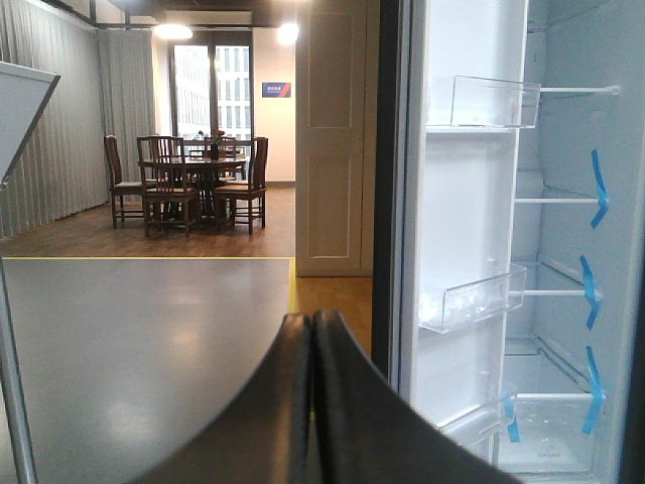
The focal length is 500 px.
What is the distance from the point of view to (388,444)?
0.066m

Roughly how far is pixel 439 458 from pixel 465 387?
1094 mm

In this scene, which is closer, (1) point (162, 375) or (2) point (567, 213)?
(2) point (567, 213)

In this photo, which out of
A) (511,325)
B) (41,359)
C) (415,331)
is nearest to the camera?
(415,331)

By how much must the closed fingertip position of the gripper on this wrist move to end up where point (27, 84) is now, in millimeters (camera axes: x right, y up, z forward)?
(-424, 235, 631)

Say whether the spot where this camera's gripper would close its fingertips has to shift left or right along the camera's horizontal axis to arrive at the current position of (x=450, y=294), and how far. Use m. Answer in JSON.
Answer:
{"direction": "right", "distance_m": 0.271}

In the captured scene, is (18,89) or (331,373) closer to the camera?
(331,373)

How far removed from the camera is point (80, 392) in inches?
79.96

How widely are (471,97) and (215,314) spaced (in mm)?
2213

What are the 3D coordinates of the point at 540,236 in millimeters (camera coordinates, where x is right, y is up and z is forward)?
(802, -56, 1747)

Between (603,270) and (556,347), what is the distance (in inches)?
14.65

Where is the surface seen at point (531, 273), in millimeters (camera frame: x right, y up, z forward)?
(750, -181, 1701)

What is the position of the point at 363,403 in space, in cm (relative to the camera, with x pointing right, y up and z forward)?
(0.8, -2.8, 7.7)

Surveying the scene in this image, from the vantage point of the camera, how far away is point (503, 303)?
110.8 cm

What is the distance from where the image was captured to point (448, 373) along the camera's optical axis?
1.031 m

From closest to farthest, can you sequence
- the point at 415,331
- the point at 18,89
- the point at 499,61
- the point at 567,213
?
1. the point at 18,89
2. the point at 415,331
3. the point at 499,61
4. the point at 567,213

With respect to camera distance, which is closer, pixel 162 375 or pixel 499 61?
pixel 499 61

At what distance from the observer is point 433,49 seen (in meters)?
0.937

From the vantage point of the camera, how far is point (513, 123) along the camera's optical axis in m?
1.076

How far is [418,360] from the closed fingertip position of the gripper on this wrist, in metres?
0.913

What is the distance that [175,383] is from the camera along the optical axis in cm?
207.7

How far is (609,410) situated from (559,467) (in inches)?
8.69

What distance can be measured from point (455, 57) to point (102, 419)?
1.710 metres

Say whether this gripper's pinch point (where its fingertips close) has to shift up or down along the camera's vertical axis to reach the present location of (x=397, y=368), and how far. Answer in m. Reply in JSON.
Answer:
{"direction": "down", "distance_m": 0.269}

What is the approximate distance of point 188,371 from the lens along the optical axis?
2189 mm

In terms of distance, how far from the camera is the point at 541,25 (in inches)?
66.53

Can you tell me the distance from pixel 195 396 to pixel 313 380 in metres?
2.056
